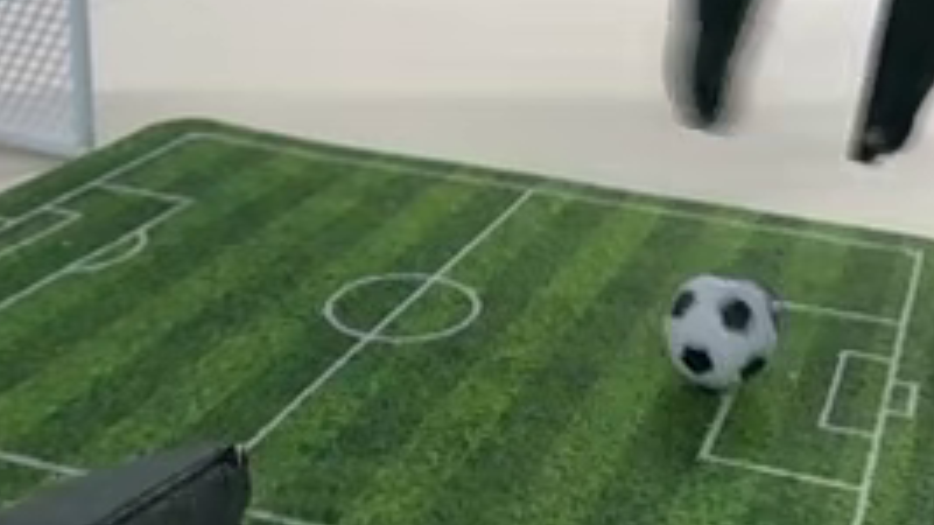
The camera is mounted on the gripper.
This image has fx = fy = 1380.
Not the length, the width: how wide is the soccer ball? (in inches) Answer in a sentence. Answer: That'd be about 0.9 inches.
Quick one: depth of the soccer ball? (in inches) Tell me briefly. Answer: Roughly 10.2 inches from the viewpoint.
